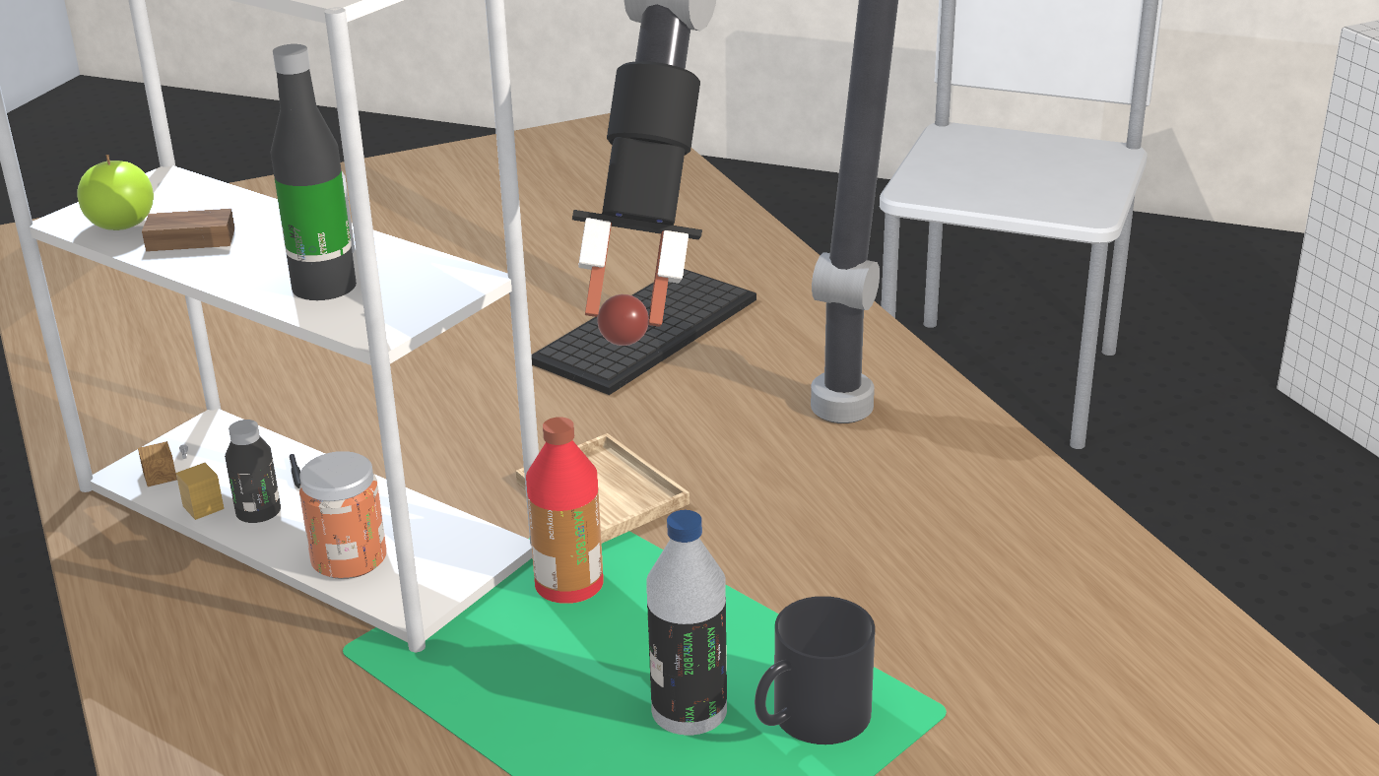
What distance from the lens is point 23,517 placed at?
312.9 cm

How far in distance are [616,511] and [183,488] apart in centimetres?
46.0

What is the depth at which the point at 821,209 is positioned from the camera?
4.208m

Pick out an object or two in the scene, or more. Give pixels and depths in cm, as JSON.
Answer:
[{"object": "block", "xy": [200, 490], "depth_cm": 181.6}, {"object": "bottle", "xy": [687, 631], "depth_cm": 148.1}]

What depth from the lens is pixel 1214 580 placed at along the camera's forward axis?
289.6 centimetres

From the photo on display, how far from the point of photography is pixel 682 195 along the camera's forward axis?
2.556m

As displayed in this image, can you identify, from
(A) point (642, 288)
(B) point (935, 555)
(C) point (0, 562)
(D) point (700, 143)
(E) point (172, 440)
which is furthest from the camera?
(D) point (700, 143)

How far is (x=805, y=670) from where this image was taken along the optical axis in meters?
1.489

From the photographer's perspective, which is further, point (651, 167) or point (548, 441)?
point (548, 441)

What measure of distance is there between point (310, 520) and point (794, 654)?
52.1cm

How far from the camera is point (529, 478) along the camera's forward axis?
166.2 centimetres

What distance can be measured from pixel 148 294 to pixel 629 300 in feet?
3.711

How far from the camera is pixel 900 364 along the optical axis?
2108 millimetres

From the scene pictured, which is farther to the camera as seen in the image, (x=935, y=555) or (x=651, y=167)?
(x=935, y=555)

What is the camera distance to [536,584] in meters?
1.723

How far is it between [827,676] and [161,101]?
946 millimetres

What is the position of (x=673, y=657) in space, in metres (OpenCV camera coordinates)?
(-0.014, 0.235, 1.498)

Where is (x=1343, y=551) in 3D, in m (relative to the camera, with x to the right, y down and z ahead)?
(1.128, 0.283, 2.958)
